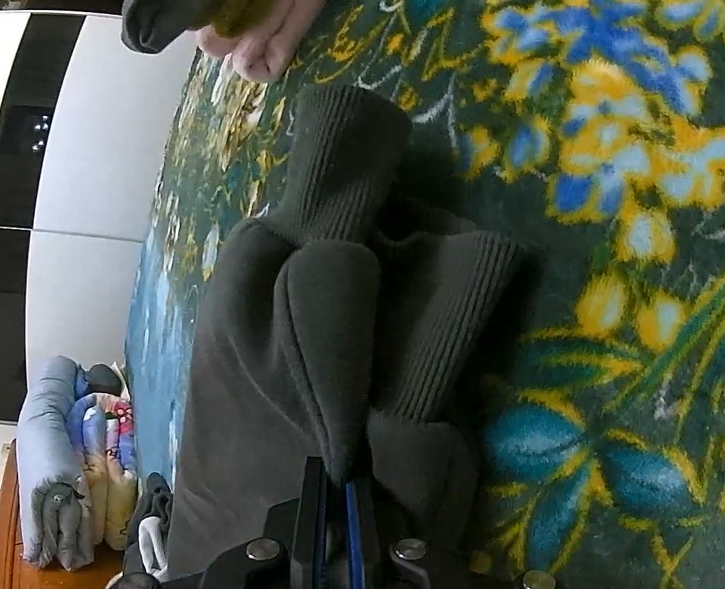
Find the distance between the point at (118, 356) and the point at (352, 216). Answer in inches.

82.3

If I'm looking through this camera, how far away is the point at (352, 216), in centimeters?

12.3

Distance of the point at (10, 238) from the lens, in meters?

1.368

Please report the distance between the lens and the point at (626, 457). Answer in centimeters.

7.7

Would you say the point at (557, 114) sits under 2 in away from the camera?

nope

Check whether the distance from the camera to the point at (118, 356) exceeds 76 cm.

yep

